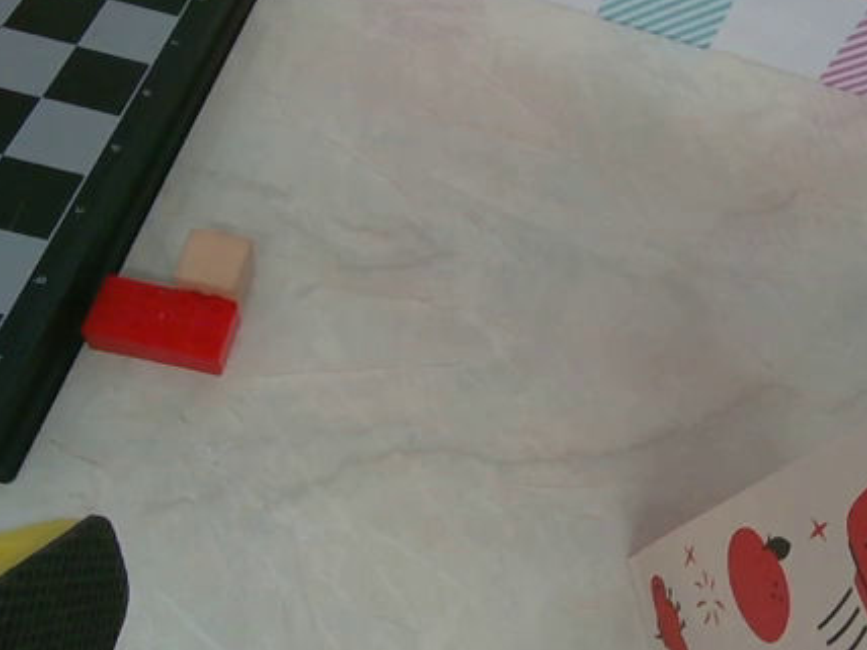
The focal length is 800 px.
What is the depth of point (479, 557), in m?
0.365
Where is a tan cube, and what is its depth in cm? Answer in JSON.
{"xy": [217, 262], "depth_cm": 38.3}
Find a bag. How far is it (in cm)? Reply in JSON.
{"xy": [791, 602], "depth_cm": 25.5}
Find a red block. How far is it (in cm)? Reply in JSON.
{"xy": [165, 322], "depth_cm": 37.2}
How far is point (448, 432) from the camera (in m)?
0.394
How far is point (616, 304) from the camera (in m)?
0.455
